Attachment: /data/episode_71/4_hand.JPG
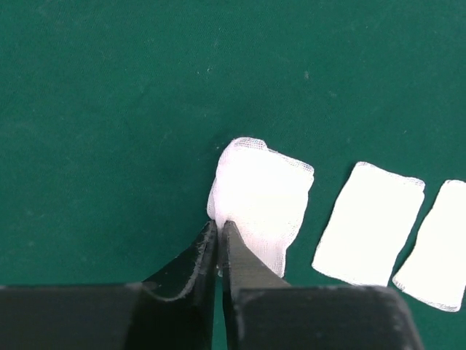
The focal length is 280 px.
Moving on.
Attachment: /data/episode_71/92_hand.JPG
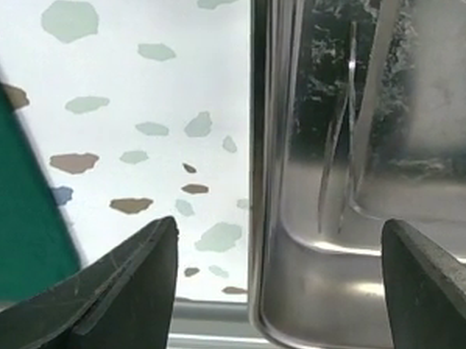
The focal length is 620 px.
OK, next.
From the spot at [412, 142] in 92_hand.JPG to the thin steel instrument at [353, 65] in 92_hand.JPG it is 4.0 cm.
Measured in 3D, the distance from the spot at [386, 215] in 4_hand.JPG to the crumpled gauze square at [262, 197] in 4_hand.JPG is 7.3 cm.
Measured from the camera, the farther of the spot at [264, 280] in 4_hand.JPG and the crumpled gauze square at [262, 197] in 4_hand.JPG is the crumpled gauze square at [262, 197] in 4_hand.JPG.
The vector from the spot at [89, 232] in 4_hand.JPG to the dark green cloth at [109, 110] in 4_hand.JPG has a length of 6.3 cm.
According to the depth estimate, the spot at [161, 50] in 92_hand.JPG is 19.1 cm from the camera.
